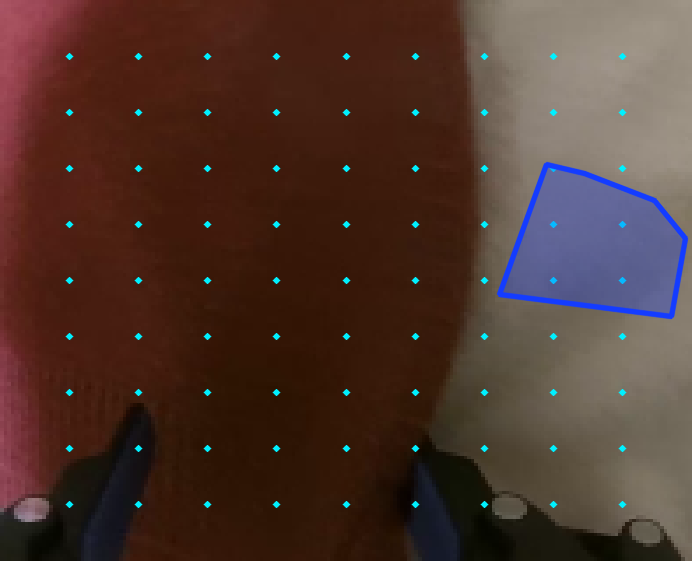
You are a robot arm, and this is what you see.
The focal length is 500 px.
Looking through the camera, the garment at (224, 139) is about 119 mm away.
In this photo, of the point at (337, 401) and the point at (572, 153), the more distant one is the point at (337, 401).
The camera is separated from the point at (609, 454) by 91 mm.
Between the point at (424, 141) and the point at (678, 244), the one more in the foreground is the point at (678, 244).
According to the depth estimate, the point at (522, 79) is 89 mm from the camera.
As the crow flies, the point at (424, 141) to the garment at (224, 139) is 50 mm.
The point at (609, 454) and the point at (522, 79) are 79 mm apart.
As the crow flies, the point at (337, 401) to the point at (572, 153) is 74 mm.
